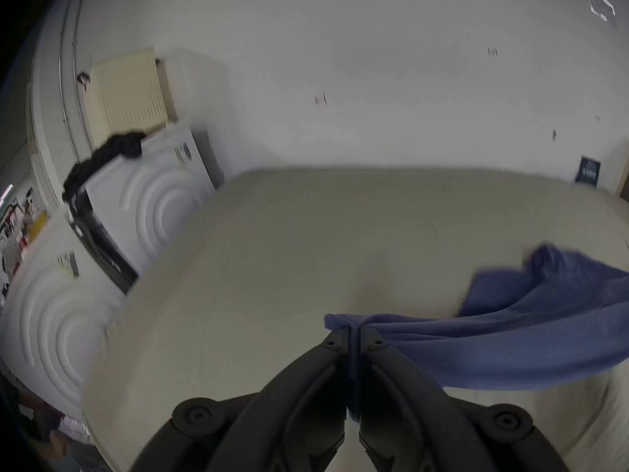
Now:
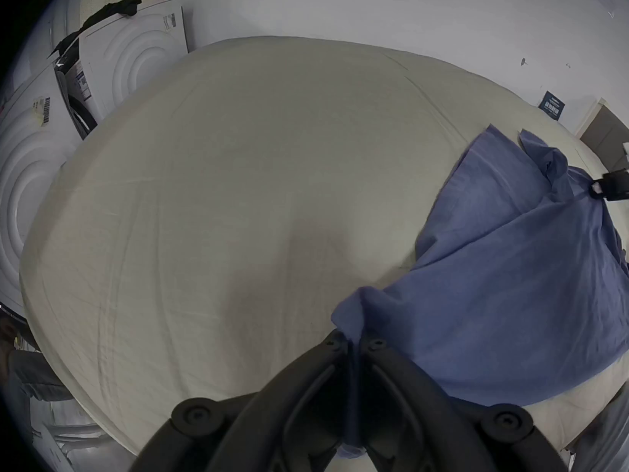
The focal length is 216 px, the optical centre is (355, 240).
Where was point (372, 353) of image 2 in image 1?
on the gripper
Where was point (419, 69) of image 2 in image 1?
[447, 215]
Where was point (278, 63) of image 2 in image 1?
[291, 253]
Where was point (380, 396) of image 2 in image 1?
on the gripper
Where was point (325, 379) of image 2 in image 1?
on the gripper
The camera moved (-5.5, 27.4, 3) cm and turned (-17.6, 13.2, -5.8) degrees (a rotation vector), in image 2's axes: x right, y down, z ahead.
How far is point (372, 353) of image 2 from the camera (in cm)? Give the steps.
In image 1: it moves with the camera, so can't triangulate
Estimated depth ≈ 8.4 cm
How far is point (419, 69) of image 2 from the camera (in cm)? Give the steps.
In image 1: (447, 215)
Lens distortion: too large to triangulate
Estimated depth ≈ 45.3 cm
